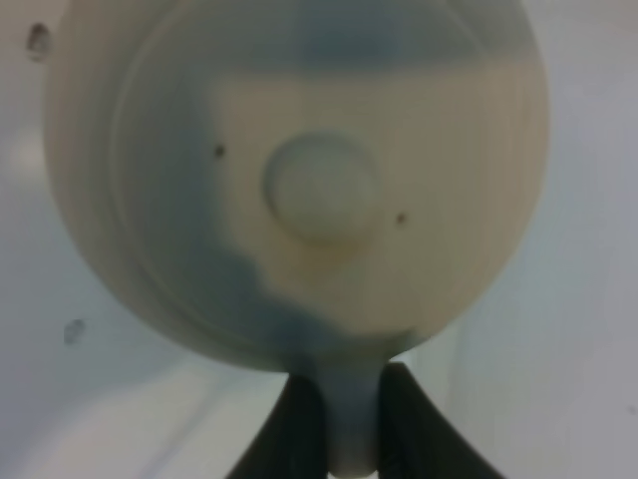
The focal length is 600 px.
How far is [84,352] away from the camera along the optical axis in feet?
0.547

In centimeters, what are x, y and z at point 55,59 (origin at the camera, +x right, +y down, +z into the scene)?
(-6.0, -4.2, 14.0)

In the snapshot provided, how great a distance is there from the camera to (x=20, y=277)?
0.149 metres

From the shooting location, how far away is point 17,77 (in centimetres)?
13.9

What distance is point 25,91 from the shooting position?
140mm

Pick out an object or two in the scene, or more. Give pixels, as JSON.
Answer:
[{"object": "brown teapot", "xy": [300, 180]}]

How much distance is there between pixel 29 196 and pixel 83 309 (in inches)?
1.35

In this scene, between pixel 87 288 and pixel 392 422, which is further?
pixel 87 288

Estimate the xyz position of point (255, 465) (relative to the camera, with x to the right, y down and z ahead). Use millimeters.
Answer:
(-8, 31, 83)

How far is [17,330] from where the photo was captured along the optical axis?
0.497 ft

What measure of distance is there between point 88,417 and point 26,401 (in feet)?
0.070

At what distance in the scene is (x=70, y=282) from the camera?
0.158 meters

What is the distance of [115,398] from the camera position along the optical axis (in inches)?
7.04

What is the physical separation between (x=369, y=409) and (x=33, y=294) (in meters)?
0.094

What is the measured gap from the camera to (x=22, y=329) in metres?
0.152

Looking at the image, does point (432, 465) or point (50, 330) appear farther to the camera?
point (50, 330)
